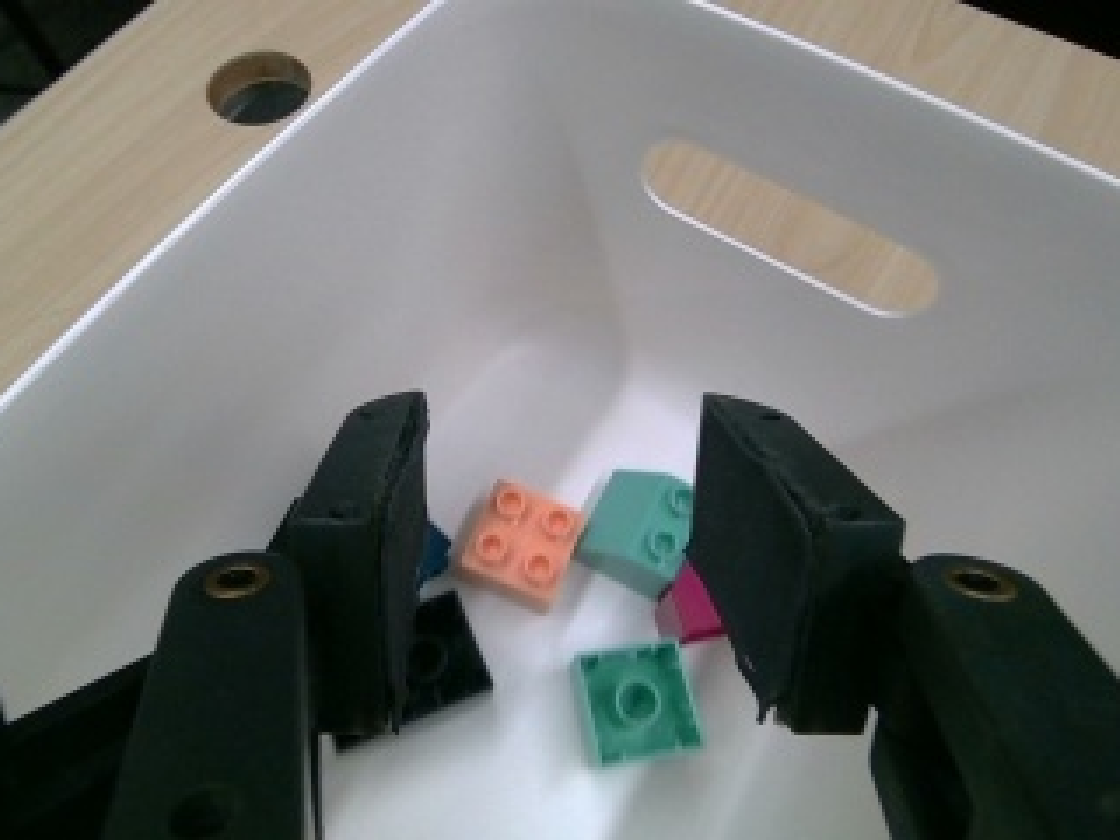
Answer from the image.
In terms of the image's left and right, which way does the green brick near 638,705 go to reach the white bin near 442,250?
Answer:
left
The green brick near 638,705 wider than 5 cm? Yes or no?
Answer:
No.
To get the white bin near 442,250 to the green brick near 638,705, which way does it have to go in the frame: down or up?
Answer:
down
